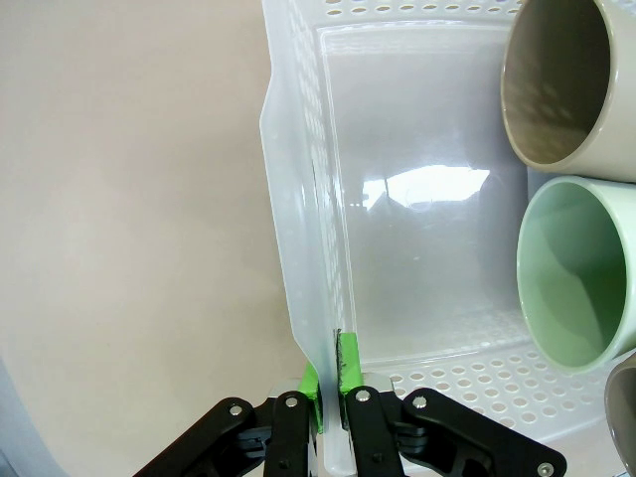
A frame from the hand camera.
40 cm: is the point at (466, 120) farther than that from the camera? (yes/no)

No

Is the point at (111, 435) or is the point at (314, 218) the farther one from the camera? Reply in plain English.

When the point at (111, 435) and the point at (314, 218) are compared by camera distance, the farther is the point at (111, 435).

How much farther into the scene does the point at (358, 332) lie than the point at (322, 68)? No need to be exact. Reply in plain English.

The additional distance from the camera to the point at (358, 332), beyond the point at (322, 68), is 3 cm.

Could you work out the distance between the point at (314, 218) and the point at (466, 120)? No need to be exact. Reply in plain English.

Straight-line distance, the point at (314, 218) to the point at (466, 120): 11 cm.

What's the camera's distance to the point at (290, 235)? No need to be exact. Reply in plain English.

Measured from the camera, the point at (290, 235) is 11 cm away.

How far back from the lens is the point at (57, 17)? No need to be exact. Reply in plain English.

As far as I can tell, the point at (57, 17) is 18 cm from the camera.

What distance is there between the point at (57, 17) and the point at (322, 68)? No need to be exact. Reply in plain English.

A string stretched from the point at (57, 17) to the point at (322, 68) would measure 22 cm.

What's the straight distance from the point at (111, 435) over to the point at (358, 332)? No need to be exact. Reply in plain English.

The distance separating the point at (111, 435) and the point at (358, 332) is roughly 27 cm.

